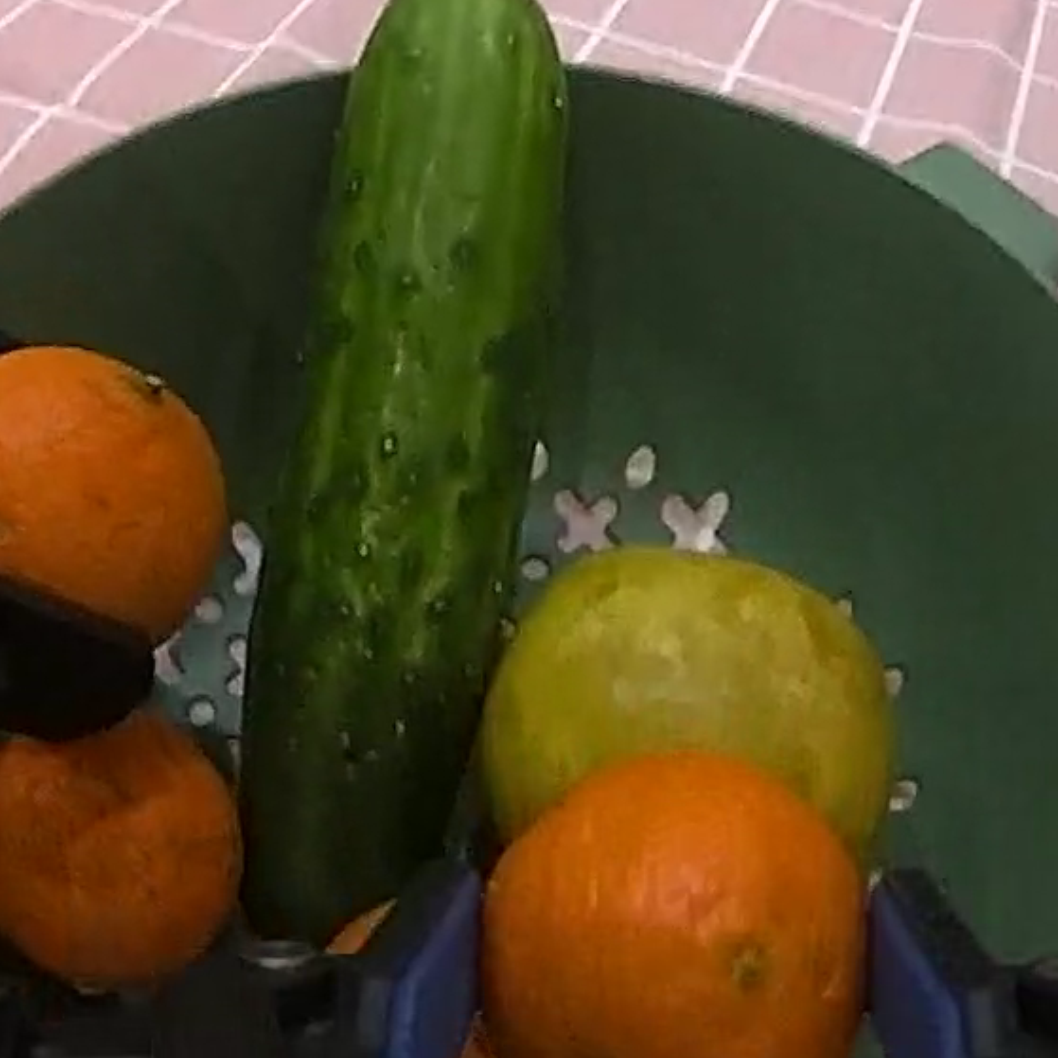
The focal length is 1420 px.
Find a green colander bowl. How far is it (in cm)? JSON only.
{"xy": [820, 360], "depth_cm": 24.3}
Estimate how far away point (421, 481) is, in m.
0.195
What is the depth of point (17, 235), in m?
0.195
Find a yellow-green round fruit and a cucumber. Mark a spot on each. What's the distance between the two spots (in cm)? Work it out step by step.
Yellow-green round fruit: at (642, 650), depth ≈ 18.9 cm
Cucumber: at (390, 530), depth ≈ 19.4 cm
Gap in the image plane ≈ 3.9 cm
Depth gap = 19.4 − 18.9 = 0.5 cm
Straight-line distance = √(gap in the image plane² + depth gap²) = √(3.9² + 0.5²) = 3.9 cm
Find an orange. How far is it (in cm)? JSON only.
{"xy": [674, 941], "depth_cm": 13.4}
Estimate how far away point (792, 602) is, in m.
0.200
